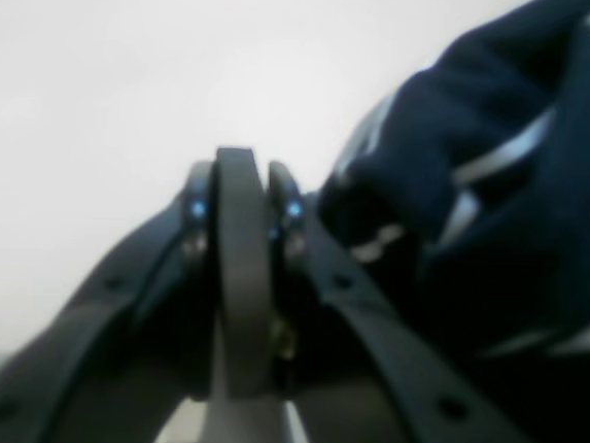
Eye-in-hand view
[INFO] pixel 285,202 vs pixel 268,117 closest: pixel 285,202
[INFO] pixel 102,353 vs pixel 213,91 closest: pixel 102,353
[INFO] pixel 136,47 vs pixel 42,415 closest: pixel 42,415
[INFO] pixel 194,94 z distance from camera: 12.0 cm
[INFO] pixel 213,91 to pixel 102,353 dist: 6.9 cm
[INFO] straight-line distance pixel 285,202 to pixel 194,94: 3.6 cm
